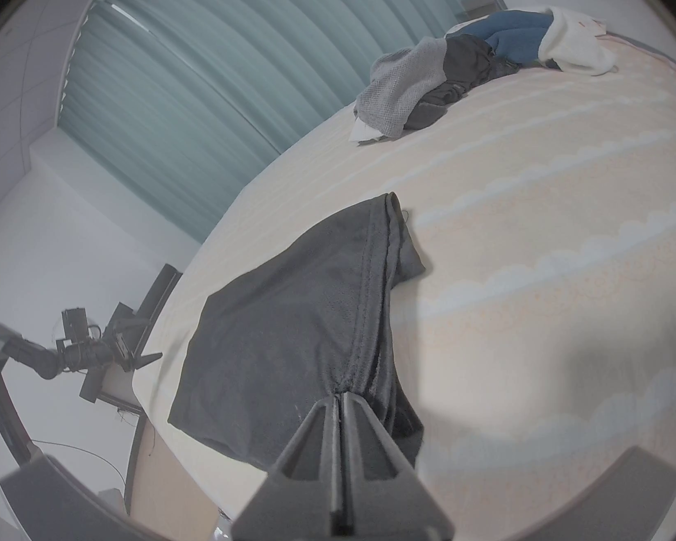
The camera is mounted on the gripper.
Prompt: Estimate depth: the surface at (x=214, y=216). No need to be exact.
Response: 201 centimeters

Prompt: The surface at (x=343, y=139) — depth? No need to be exact.
Response: 47 centimeters

Prompt: How long would a straight line from the surface at (x=214, y=216) to the surface at (x=413, y=282) be? No need to be exact.
Response: 238 centimeters

Prompt: How far into the scene is the surface at (x=469, y=446), counting from the camera? No need to be exact.
Response: 6 centimeters

Prompt: How far does the surface at (x=301, y=167) lie from the point of view of this shot? No need to be exact.
Response: 55 centimeters

Prompt: Need depth of the surface at (x=516, y=233) from the camera. No need to be exact.
Response: 10 centimeters

Prompt: Is the camera closer to the surface at (x=167, y=130) than to the surface at (x=413, y=282)? Reply YES or NO.
Response: NO

